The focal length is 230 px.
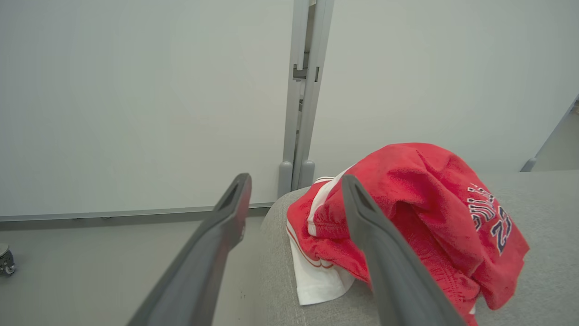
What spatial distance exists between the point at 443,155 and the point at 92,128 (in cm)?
67.7

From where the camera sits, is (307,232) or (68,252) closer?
(307,232)

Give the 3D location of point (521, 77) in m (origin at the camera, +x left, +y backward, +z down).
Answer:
(-0.702, -0.653, -0.258)

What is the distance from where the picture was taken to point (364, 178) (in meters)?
0.194

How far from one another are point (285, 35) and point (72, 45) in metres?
0.429

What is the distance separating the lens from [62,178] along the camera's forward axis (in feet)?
1.827

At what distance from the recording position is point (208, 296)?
61 millimetres

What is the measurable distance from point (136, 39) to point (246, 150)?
338 mm

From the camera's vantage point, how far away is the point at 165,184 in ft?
2.059

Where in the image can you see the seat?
[547,282]

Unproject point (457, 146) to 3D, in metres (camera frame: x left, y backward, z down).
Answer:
(-0.566, -0.752, -0.057)

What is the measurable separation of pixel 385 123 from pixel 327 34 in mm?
297

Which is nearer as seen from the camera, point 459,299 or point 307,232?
point 459,299

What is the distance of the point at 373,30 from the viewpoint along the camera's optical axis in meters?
0.516

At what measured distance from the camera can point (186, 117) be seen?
0.541m

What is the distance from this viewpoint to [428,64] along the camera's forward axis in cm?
58.2

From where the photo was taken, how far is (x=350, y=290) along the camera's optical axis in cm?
24.2

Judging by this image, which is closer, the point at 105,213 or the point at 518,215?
the point at 518,215
